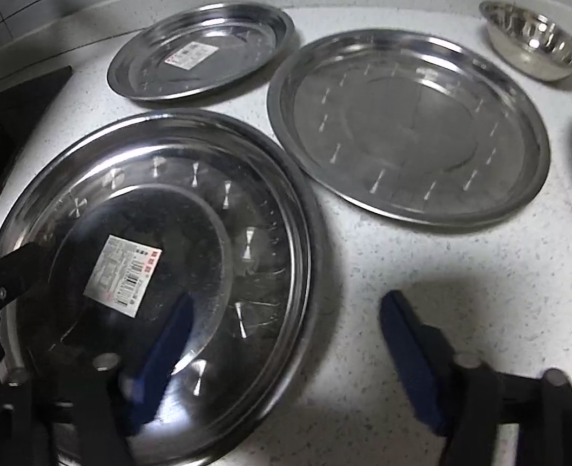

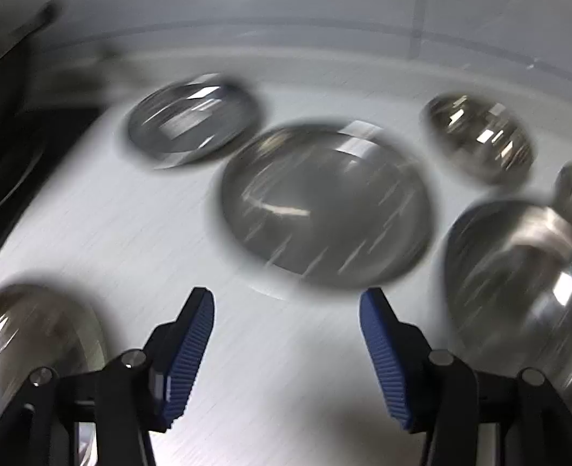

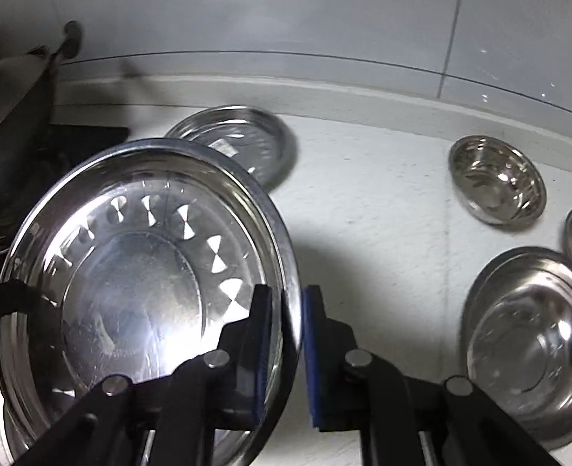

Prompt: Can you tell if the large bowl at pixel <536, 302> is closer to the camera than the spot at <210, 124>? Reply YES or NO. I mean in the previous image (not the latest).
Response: YES.

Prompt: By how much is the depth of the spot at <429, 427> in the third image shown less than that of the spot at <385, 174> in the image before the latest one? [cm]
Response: 22.4 centimetres.

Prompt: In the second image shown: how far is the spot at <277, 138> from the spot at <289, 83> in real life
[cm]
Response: 12.6 centimetres.

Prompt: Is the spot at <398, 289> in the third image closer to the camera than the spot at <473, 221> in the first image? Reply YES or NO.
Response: NO.

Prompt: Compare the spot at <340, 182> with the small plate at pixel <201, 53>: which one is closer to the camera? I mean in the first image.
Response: The spot at <340, 182>.

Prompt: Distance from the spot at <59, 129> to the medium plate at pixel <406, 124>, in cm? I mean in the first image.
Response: 24.3 centimetres.

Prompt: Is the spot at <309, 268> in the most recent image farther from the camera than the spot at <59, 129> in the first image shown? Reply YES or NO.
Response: YES.

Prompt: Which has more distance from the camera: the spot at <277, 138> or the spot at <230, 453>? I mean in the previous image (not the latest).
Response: The spot at <277, 138>.

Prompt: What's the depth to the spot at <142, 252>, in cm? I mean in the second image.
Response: 24.3 centimetres.

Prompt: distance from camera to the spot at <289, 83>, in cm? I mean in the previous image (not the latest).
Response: 39.3 centimetres.

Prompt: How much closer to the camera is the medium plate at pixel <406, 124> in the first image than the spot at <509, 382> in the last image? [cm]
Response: 5.1 centimetres.

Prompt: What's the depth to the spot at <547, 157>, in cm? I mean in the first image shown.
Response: 15.6 centimetres.

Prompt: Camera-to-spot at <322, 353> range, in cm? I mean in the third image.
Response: 8.5 centimetres.

